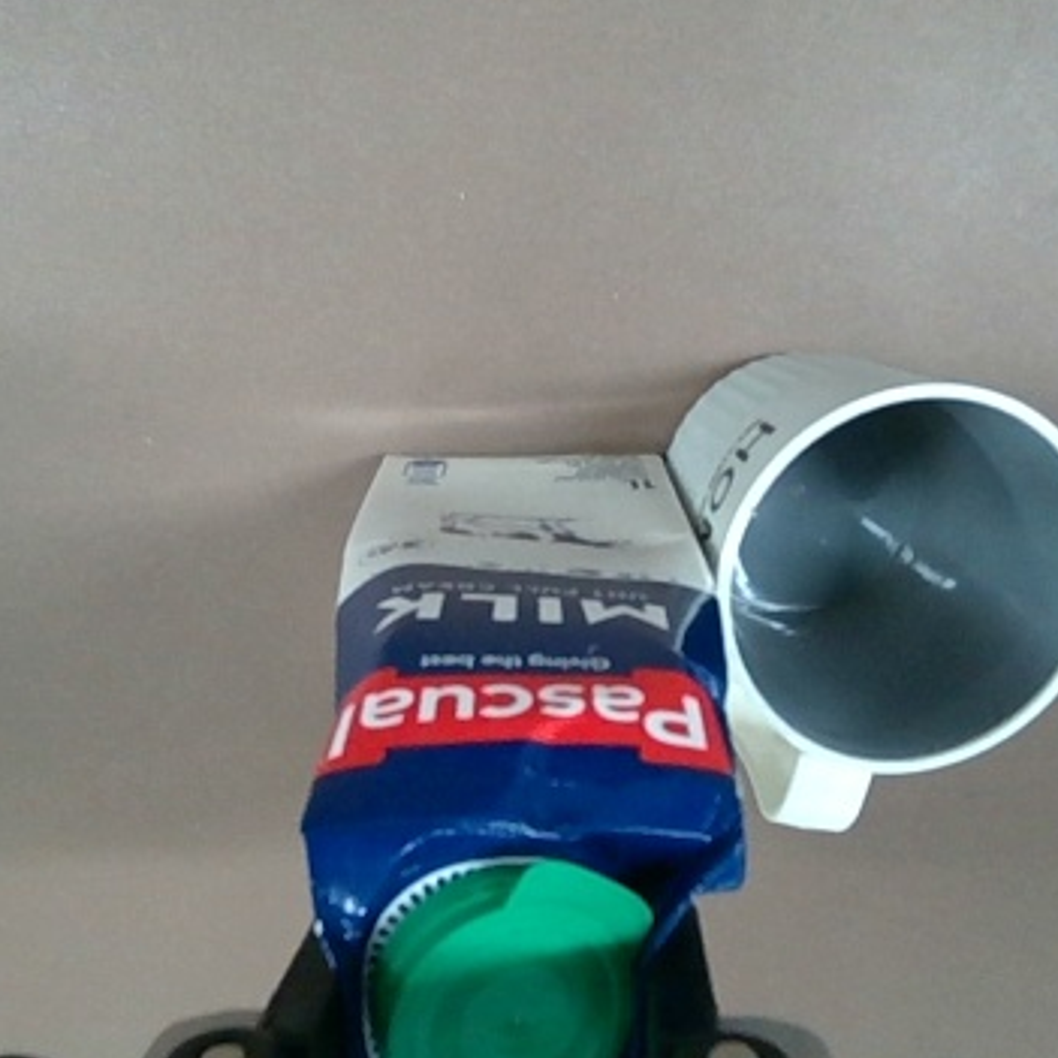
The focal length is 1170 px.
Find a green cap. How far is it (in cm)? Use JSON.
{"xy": [498, 981], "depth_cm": 12.7}
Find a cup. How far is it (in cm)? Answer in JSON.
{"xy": [902, 529], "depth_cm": 31.4}
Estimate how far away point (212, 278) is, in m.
0.298
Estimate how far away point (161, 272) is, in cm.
29.7
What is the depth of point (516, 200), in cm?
29.9
